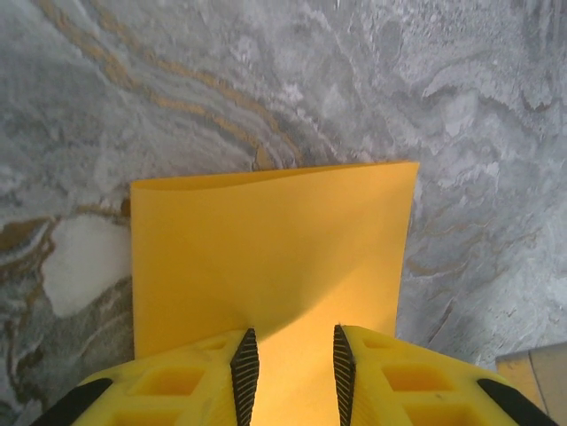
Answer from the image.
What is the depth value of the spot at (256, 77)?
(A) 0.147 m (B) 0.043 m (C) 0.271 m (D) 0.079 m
(D)

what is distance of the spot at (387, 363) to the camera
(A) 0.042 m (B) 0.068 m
(B)

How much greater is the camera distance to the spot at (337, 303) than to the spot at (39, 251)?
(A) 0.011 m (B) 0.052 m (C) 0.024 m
(B)

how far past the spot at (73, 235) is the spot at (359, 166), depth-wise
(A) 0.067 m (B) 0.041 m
(B)

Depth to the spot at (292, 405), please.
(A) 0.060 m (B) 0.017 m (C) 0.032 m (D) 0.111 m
(D)

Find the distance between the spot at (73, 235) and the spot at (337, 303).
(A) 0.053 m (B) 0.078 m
(B)

